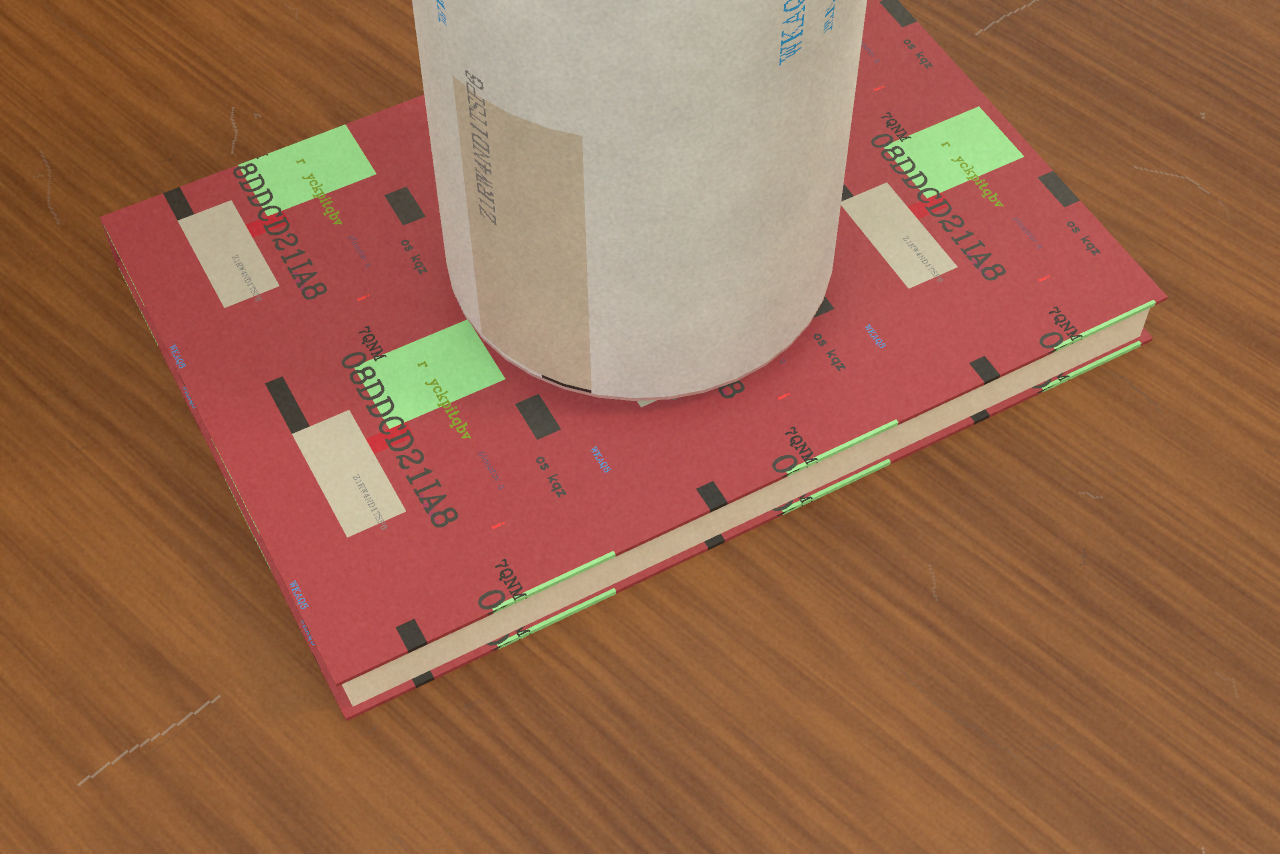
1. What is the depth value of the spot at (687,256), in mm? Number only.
308
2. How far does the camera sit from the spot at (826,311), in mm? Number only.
357
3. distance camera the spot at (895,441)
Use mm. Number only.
350
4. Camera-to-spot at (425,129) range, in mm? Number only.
384
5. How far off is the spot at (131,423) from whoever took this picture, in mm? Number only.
359
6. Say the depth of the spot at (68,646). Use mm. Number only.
331
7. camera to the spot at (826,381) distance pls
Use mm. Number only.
347
